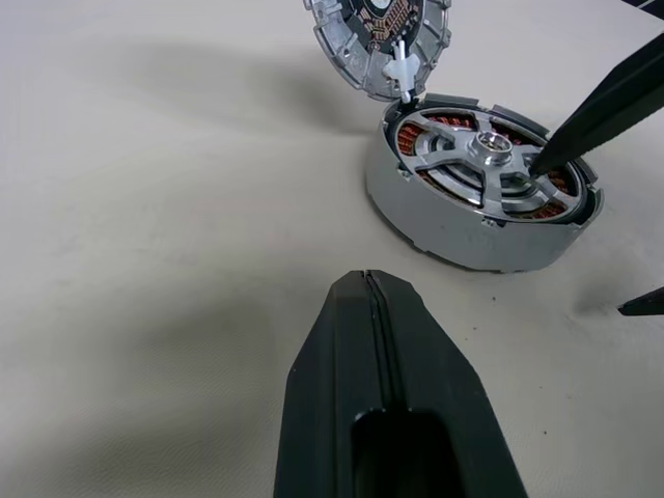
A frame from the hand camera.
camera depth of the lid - 7.2 inches
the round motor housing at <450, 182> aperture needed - 3.5 inches
